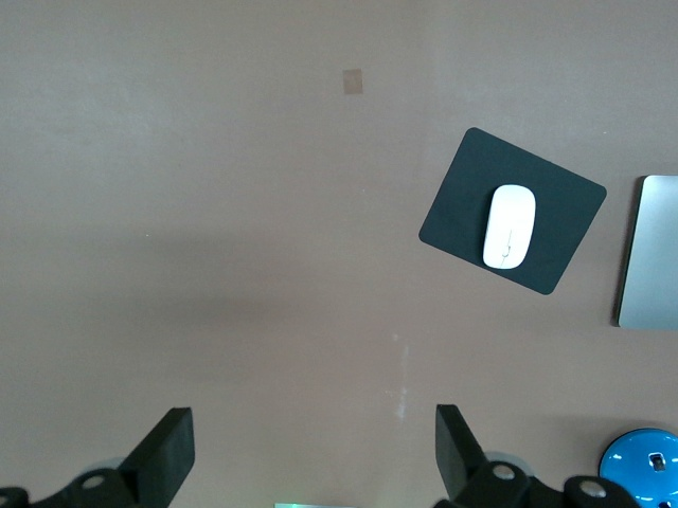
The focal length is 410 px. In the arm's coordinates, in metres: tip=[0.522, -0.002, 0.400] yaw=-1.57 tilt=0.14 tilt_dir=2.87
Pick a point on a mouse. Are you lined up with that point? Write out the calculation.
Mouse: at (514, 203)
Going straight down, the gripper lands at: (345, 237)
Error right in the image: about 0.218 m
Error up in the image: about 0.044 m
Image right, in the arm's axes = (cos(yaw), sin(yaw)) = (cos(-1.57), sin(-1.57)) = (0.001, -1.000)
Image up, in the arm's axes = (-sin(yaw), cos(yaw)) = (1.000, 0.001)
Move = error right * image right + error up * image up = 0.218 * (0.001, -1.000) + 0.044 * (1.000, 0.001) = (0.044, -0.218) m
Target = tip + move = (0.522, -0.002) + (0.044, -0.218) = (0.566, -0.220) m
Distance to move = sqrt(0.044^2 + (-0.218)^2) = 0.222 m
Lined up (within 0.02 m)? 0.222 >= 0.02, so no
